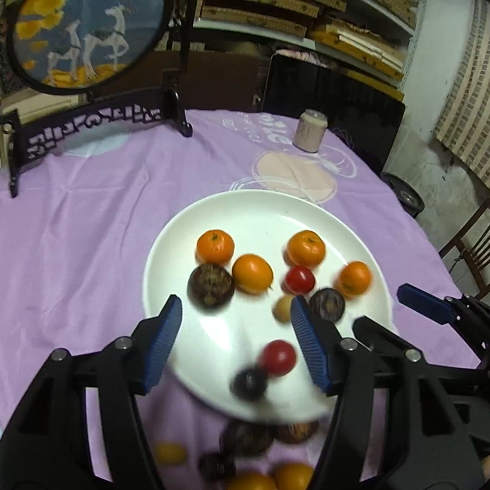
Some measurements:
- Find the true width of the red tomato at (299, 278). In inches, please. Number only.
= 1.2
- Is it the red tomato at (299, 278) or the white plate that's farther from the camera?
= red tomato
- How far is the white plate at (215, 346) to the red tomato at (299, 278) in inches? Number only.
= 4.0
